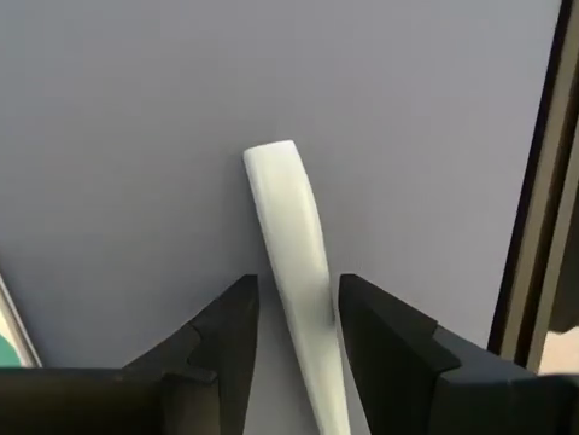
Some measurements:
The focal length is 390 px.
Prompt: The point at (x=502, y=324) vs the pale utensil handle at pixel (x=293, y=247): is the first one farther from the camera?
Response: yes

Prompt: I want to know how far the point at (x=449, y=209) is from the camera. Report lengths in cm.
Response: 12.8 centimeters

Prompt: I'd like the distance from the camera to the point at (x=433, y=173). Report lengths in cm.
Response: 12.6 centimeters

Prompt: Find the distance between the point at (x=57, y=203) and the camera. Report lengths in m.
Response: 0.090 meters

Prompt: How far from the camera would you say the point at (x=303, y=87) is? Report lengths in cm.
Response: 11.0 centimeters

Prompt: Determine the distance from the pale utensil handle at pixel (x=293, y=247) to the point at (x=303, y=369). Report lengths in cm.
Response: 3.5 centimeters

